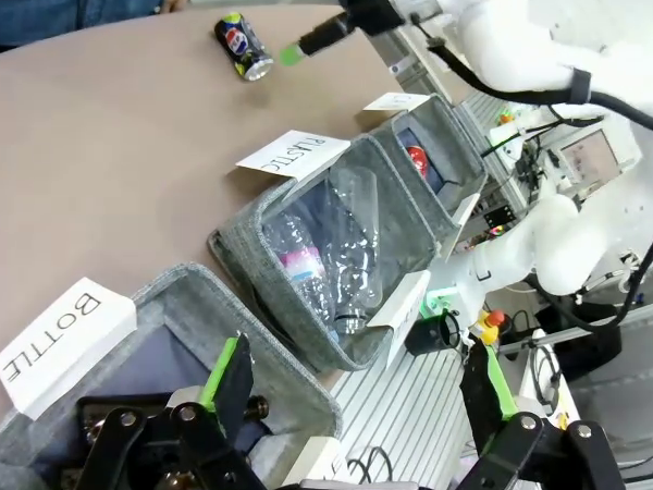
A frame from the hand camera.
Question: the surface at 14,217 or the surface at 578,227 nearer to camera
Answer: surface at 14,217

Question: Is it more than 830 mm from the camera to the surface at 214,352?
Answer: No

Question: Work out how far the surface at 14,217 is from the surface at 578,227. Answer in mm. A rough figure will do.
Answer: 851

